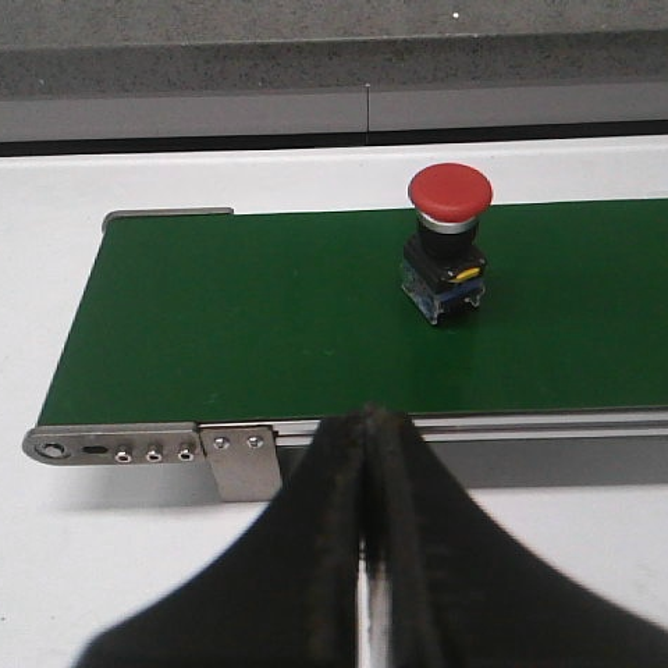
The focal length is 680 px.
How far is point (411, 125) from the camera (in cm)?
57.2
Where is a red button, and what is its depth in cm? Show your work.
Location: (450, 191)
Opposite edges: (409, 192), (491, 192)
Apparent size = 491 − 409 = 82 px
Actual size ≈ 3.6 cm
Depth = focal length × actual size / apparent size = 680 × 3.6 / 82 = 29.9 cm
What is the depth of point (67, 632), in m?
0.318
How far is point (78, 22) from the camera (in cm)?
52.9
